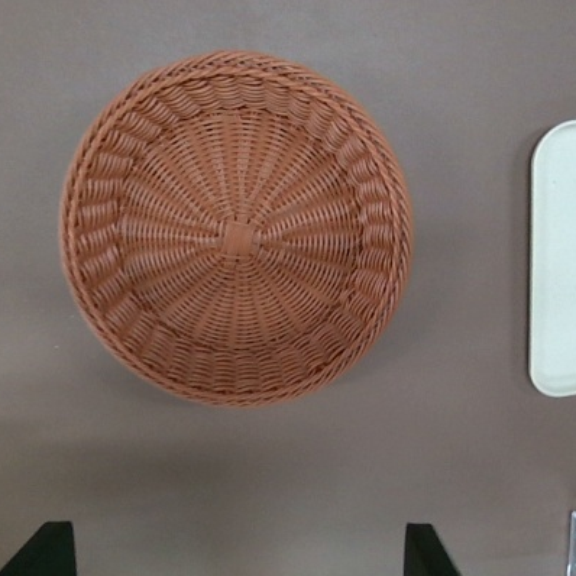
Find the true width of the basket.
28.6 cm.
